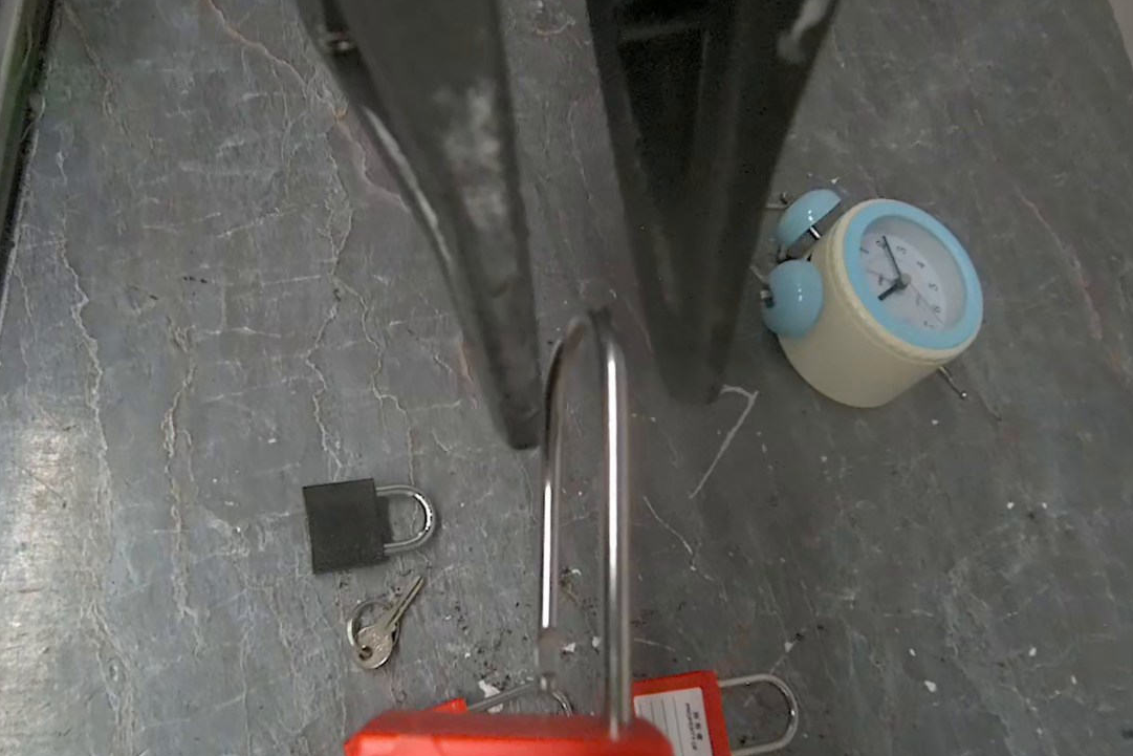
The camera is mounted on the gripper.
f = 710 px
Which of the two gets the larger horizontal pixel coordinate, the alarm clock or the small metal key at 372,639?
the alarm clock
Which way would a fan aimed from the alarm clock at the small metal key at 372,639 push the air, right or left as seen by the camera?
left
